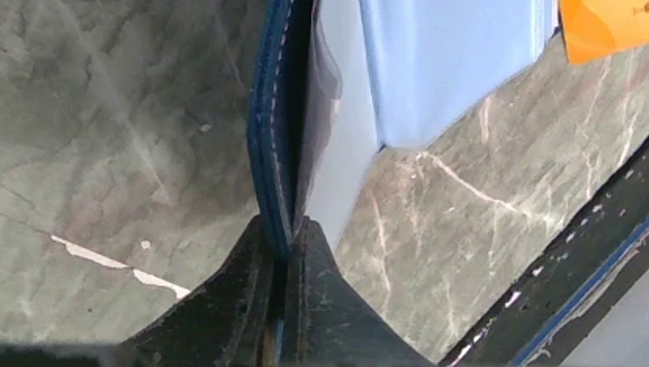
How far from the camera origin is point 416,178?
0.232 meters

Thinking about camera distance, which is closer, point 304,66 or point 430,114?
point 304,66

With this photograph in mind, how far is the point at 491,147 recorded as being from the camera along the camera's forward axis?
0.248 meters

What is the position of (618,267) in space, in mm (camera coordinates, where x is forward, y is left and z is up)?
(381, -165, -47)

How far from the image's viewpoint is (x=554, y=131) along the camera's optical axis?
0.267 m

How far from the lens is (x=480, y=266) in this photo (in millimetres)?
297

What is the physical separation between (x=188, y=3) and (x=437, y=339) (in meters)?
0.219

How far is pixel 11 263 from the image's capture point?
0.159 meters

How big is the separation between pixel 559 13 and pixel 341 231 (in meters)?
0.099

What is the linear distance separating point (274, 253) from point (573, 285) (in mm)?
294

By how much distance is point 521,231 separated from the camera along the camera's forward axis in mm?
301

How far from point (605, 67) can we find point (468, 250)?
0.298ft

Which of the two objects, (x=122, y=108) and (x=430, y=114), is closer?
(x=122, y=108)

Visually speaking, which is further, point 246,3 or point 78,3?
point 246,3

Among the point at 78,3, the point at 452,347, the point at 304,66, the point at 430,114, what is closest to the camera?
the point at 78,3

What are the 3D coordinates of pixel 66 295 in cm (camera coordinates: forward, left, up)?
(17.4, 6.6, -2.9)

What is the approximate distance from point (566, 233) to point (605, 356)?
7.48 inches

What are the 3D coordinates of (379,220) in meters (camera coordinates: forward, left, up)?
(0.234, -0.019, -0.013)

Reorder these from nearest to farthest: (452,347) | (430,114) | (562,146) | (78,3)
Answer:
(78,3), (430,114), (562,146), (452,347)

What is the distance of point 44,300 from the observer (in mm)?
171

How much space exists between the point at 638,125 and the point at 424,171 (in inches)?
5.24

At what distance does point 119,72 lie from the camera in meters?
0.146

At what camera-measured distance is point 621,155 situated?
1.031 feet
